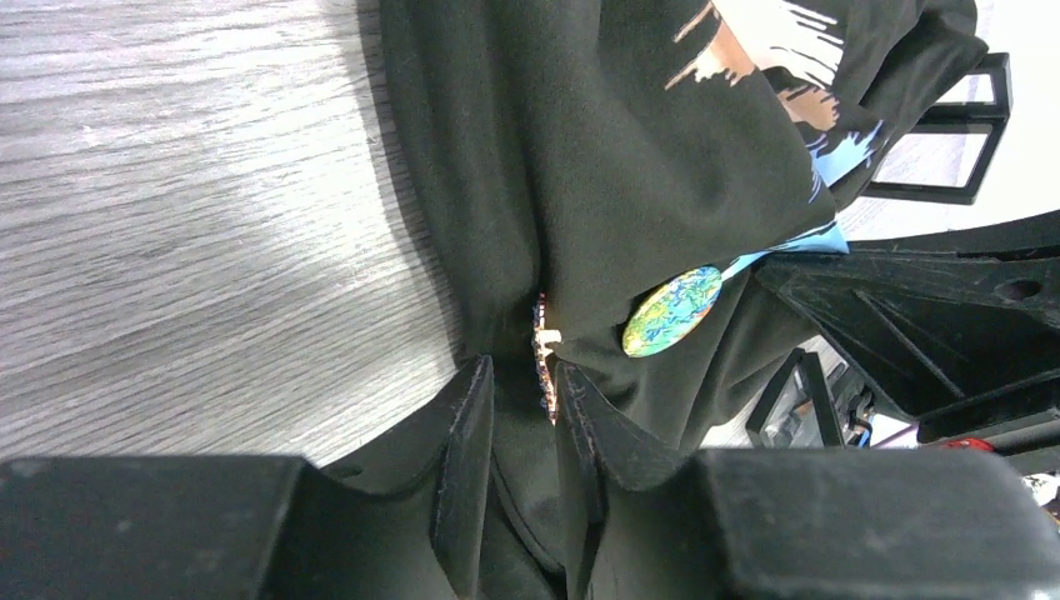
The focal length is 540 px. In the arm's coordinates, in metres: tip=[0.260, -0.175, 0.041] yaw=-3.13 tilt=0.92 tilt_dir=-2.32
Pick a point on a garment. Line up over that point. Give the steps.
Garment: at (616, 168)
Going straight down, the gripper lands at: (463, 345)
Error right in the image ≈ 0.020 m
Error up in the image ≈ 0.054 m
Image right, in the arm's axes = (cos(yaw), sin(yaw)) = (cos(-3.13), sin(-3.13)) = (-1.000, -0.012)
Image up, in the arm's axes = (-sin(yaw), cos(yaw)) = (0.012, -1.000)
Move = error right · image right + error up · image up = 0.020 · (-1.000, -0.012) + 0.054 · (0.012, -1.000) = (-0.019, -0.054) m
Target = tip + move = (0.260, -0.175) + (-0.019, -0.054) = (0.241, -0.229) m
Length of the move = √((-0.019)² + (-0.054)²) = 0.057 m
Lined up already (within 0.02 m)? 0.057 ≥ 0.02, so no
